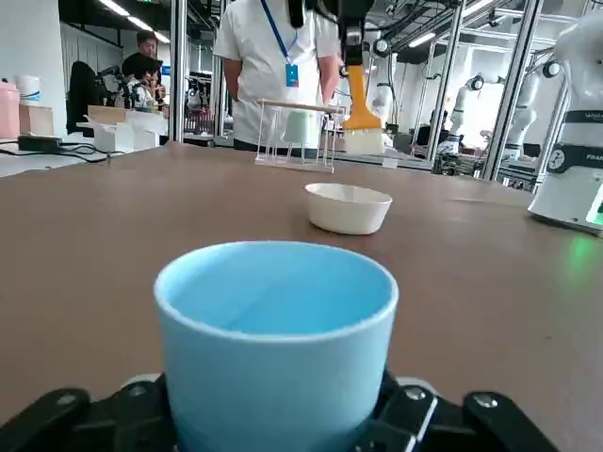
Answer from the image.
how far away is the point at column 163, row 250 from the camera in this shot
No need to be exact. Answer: 35 centimetres
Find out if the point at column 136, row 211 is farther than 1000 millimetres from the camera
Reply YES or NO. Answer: NO
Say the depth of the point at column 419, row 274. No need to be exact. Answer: 36 centimetres
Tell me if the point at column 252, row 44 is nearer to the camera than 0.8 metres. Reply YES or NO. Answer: NO
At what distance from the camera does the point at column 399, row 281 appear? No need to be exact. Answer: 34 centimetres
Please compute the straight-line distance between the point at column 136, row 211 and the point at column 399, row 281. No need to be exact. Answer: 33 centimetres
